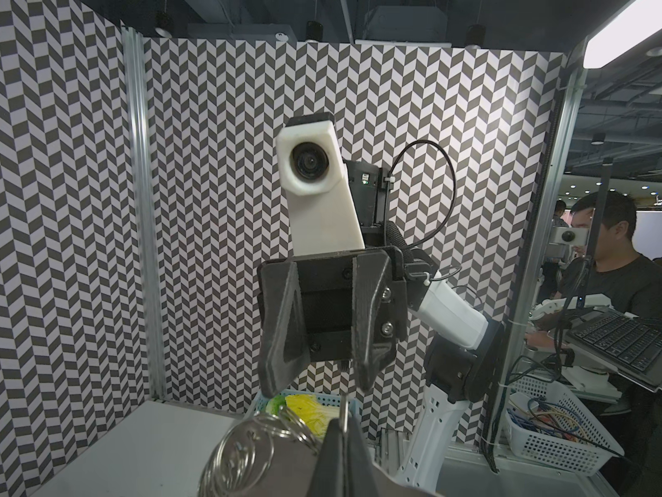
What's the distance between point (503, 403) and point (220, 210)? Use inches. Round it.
Around 32 in.
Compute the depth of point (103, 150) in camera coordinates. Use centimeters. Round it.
Around 62 cm.
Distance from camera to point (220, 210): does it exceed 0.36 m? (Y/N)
Y.
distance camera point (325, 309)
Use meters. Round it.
Around 0.19 m.
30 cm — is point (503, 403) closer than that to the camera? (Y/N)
N.
